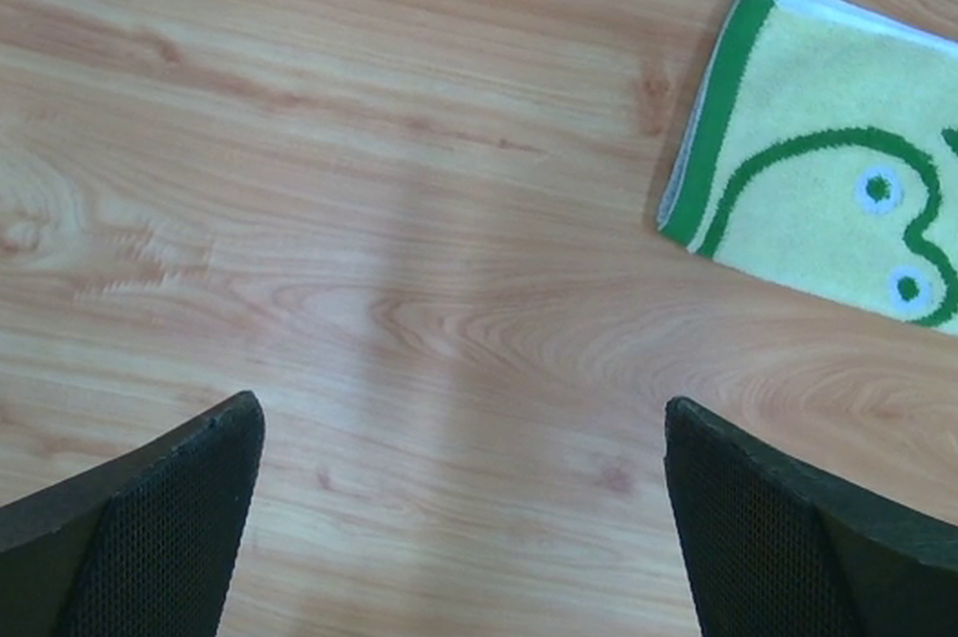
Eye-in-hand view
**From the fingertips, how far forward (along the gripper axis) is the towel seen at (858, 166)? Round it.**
0.17 m in the pointing direction.

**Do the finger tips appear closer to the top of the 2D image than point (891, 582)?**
Yes.

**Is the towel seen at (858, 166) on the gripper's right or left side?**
I'm going with right.

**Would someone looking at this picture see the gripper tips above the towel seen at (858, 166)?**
No.

